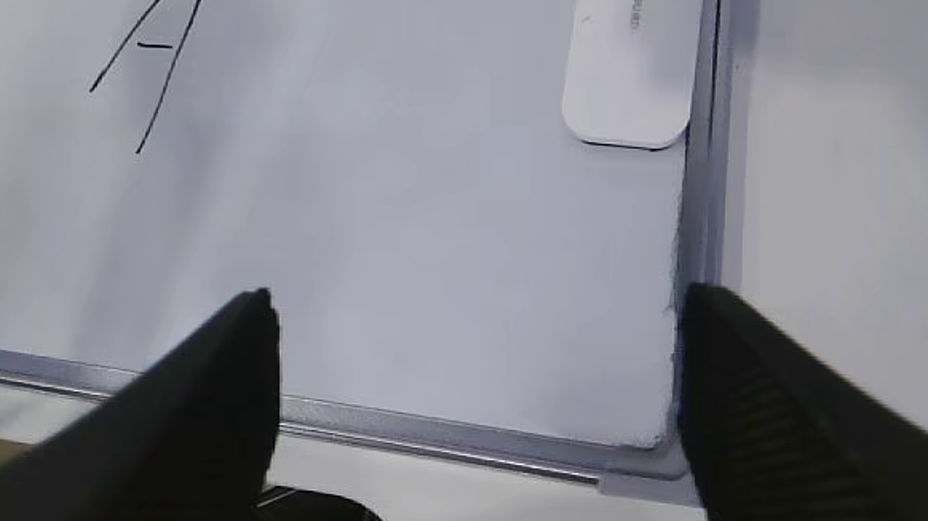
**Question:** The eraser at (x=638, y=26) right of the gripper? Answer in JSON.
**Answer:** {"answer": true}

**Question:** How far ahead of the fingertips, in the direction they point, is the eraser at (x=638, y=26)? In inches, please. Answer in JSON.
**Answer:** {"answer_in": 11.0}

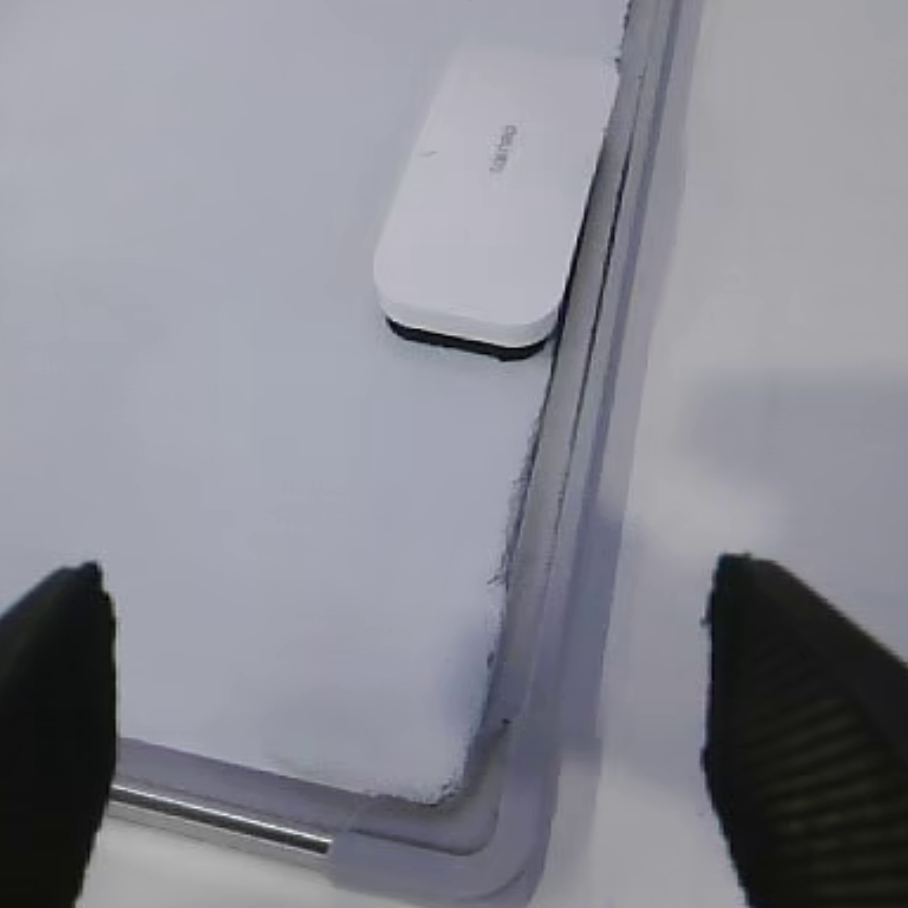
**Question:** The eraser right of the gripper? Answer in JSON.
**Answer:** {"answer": true}

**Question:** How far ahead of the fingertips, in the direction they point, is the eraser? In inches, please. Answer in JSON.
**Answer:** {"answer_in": 10.7}

